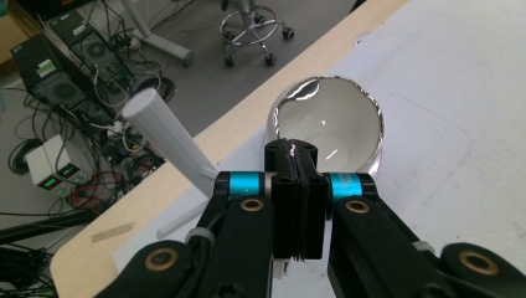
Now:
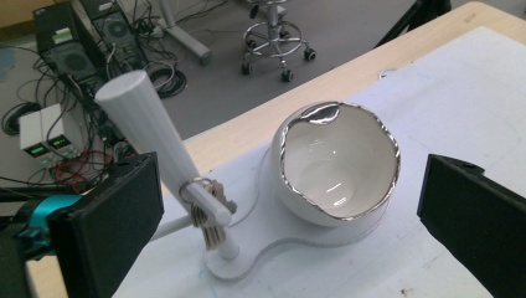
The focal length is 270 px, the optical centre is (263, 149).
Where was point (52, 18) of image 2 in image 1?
[31, 52]
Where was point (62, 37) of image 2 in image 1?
[46, 70]
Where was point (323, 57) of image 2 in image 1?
[301, 34]
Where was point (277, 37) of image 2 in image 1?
[252, 24]
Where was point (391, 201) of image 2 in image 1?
[384, 156]
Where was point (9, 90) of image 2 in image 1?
[7, 131]
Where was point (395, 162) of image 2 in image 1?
[378, 119]
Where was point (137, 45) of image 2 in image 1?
[118, 61]
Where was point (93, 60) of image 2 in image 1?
[80, 85]
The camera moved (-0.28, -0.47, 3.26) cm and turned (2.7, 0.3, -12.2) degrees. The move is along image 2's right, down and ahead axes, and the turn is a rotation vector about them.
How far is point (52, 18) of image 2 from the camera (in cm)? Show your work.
Match in image 1: (31, 52)
Lens distortion: small
With the camera's turn undone = (31, 52) rotated by (-2.7, -0.3, 12.2) degrees = (57, 20)
Parallax in x = 57 − 52 = 5 px, too small to triangulate
Depth ≈ 123.6 cm
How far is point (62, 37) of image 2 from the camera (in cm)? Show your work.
Match in image 1: (46, 70)
Lens distortion: small
With the camera's turn undone = (46, 70) rotated by (-2.7, -0.3, 12.2) degrees = (67, 40)
Parallax in x = 67 − 62 = 5 px, too small to triangulate
Depth ≈ 113.8 cm
